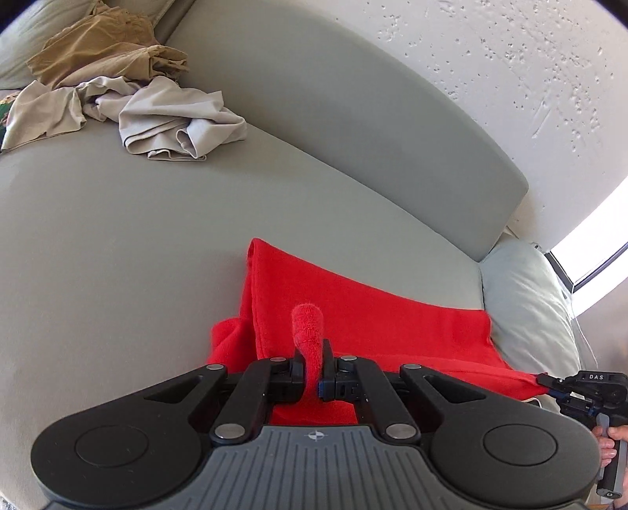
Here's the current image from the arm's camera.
Compute the depth of the spot at (103,238) in camera coordinates. I need it in cm. Round it. Reply in plain English.
Answer: Measured from the camera, the spot at (103,238) is 20 cm away.
What distance separates the spot at (70,307) from the camera? I need it in cm. Round it. Reply in plain English.
Answer: The z-distance from the camera to the spot at (70,307) is 15 cm.
Tell me how much more distant the spot at (536,387) is than the spot at (270,370). I need it in cm. Round it. Reply in plain English.
Answer: Subtracting the depth of the spot at (270,370) from that of the spot at (536,387) gives 18 cm.
Compute the depth of the spot at (484,199) in camera coordinates. I need it in cm. Round it. Reply in plain English.
Answer: From the lens, the spot at (484,199) is about 56 cm away.
camera to the spot at (465,276) distance pls
I need it in cm. Round it. Reply in plain English.
Answer: The photo places the spot at (465,276) at a depth of 51 cm.
Let me know the depth of the spot at (91,118). I need it in cm. Round it. Reply in plain English.
Answer: The distance from the camera to the spot at (91,118) comes out to 28 cm.
